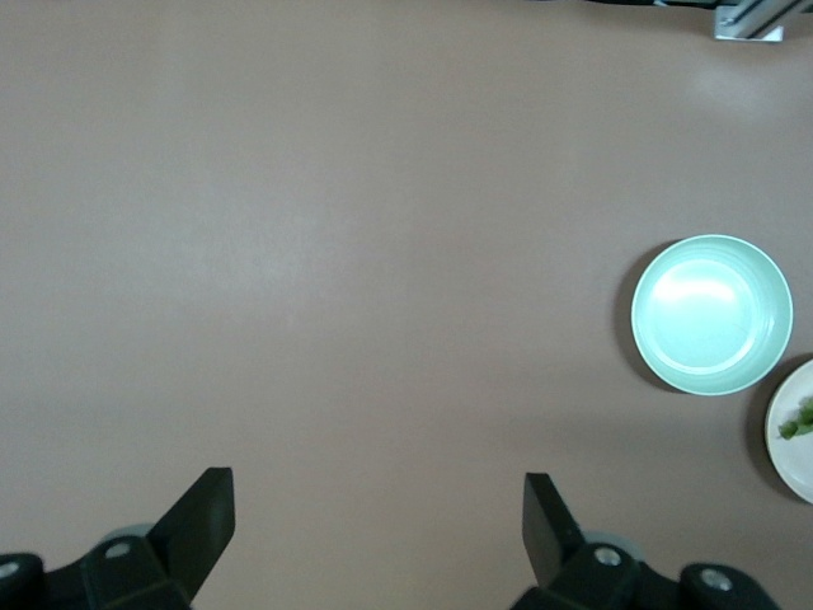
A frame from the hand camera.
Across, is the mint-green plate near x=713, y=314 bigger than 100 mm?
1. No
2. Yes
2
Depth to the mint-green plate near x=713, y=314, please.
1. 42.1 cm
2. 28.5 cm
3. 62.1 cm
3
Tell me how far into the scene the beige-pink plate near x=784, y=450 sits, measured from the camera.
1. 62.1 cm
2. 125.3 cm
1
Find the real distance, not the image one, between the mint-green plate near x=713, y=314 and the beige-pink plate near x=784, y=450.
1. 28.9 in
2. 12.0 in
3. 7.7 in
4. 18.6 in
3
